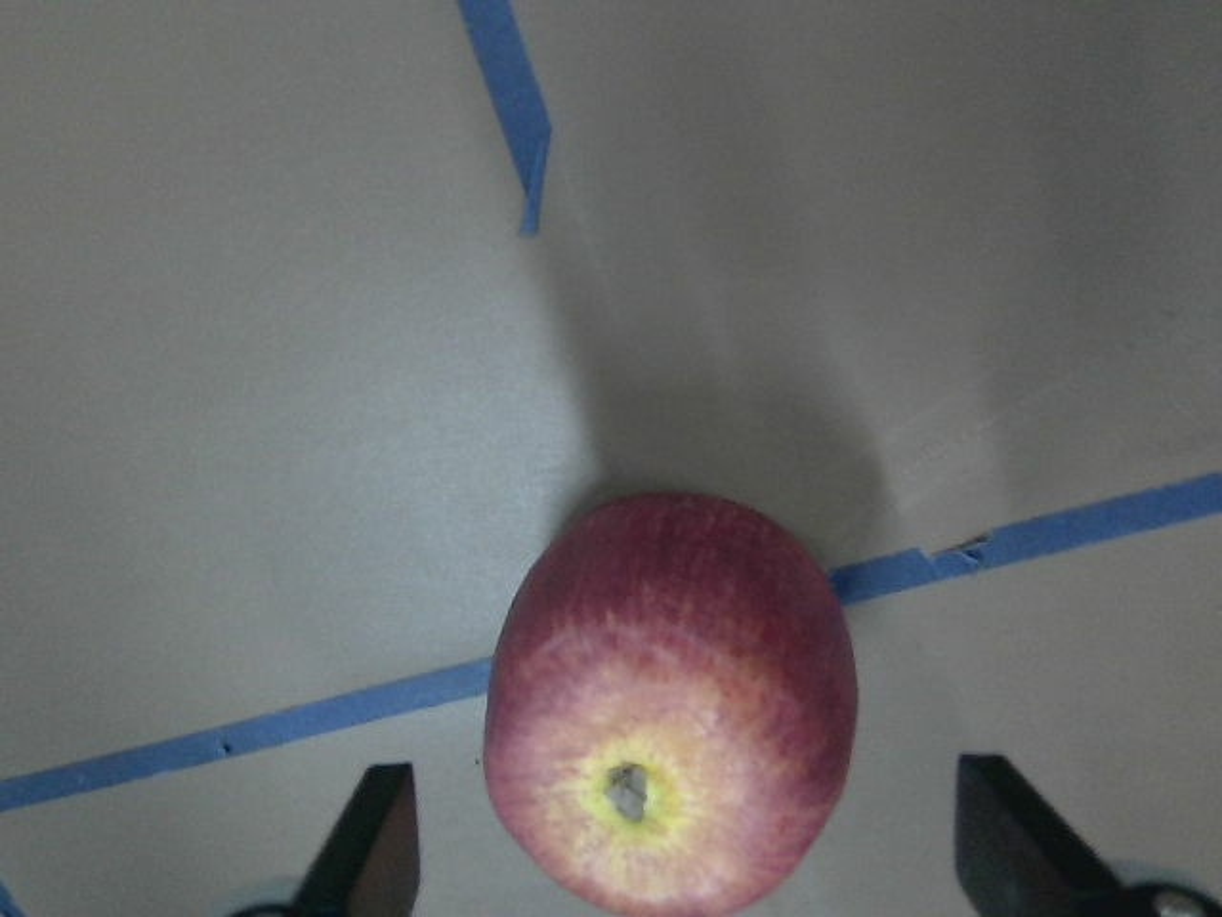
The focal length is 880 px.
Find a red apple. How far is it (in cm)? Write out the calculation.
Position in the image: (673, 692)
Edges: (491, 678), (853, 735)
Apparent size = √((853 − 491)² + (735 − 678)²) = 366 px
Real size ≈ 7.0 cm
Distance = focal length × real size ÷ apparent size = 880 × 7.0 ÷ 366 = 16.8 cm
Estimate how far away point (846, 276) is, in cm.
18.2
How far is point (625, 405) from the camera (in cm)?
19.6
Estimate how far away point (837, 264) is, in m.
0.182
